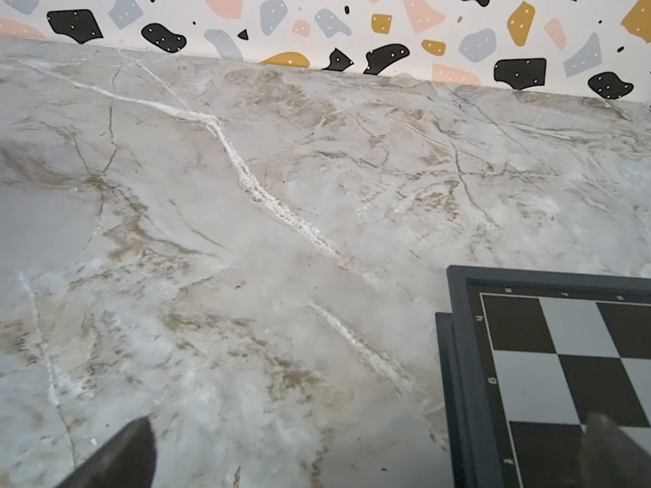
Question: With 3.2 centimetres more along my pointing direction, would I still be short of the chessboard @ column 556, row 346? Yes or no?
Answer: Yes

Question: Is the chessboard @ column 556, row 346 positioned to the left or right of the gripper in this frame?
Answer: Right

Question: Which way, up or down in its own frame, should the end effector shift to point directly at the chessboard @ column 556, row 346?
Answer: Down

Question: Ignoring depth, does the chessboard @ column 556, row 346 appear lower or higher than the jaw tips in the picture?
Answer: Higher

